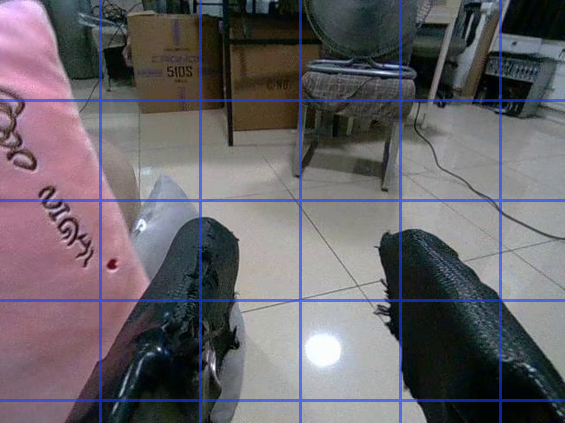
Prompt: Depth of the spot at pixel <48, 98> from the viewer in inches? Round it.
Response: Approx. 10 inches.

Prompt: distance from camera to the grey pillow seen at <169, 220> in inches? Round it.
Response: Approx. 21 inches.

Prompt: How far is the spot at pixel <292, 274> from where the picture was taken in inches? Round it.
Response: Approx. 38 inches.

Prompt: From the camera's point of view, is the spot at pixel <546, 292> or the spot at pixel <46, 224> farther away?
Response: The spot at pixel <546, 292>.

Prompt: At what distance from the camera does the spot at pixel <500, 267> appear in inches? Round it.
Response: Approx. 41 inches.

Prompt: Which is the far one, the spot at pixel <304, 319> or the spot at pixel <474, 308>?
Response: The spot at pixel <304, 319>.

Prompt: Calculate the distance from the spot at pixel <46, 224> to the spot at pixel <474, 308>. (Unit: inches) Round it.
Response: Approx. 11 inches.

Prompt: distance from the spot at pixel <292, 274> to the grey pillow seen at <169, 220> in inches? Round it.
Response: Approx. 20 inches.

